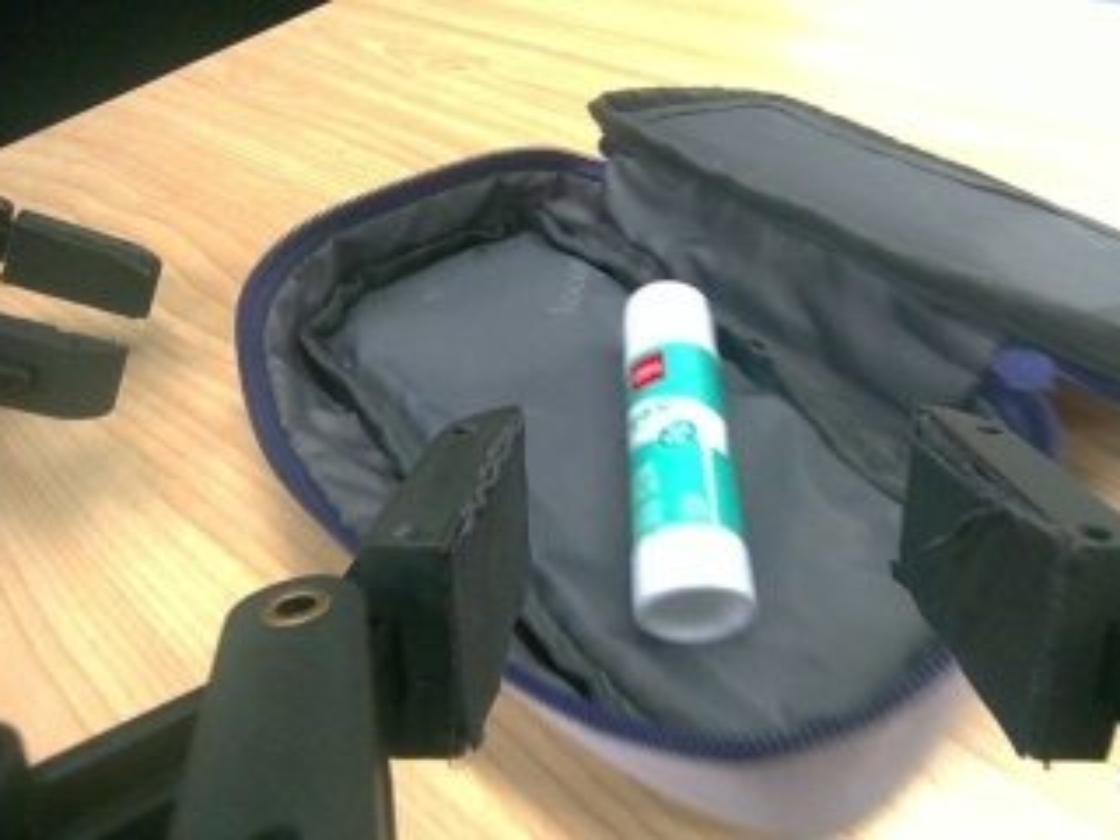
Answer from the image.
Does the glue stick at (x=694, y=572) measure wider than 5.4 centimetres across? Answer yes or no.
no
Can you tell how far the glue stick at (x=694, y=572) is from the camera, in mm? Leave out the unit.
153
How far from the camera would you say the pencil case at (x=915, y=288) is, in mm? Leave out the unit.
186
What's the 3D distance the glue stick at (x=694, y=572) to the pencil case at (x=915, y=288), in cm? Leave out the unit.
9.0
